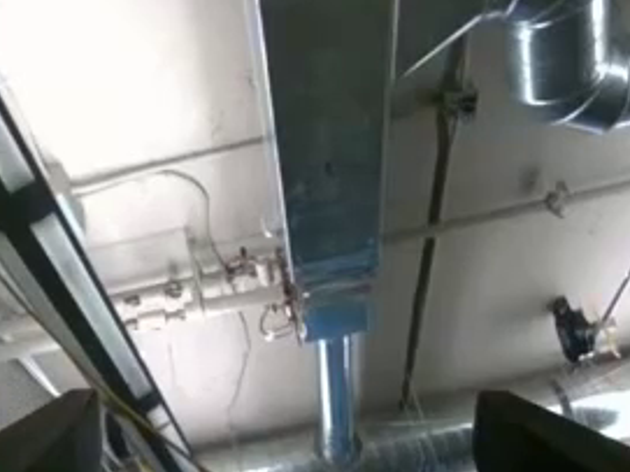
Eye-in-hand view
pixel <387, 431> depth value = 3.24 m
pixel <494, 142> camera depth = 2.45 m
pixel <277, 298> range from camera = 2.58 m
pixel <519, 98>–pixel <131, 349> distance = 1.19 m
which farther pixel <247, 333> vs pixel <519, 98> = pixel <247, 333>
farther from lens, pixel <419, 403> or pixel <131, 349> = pixel <419, 403>
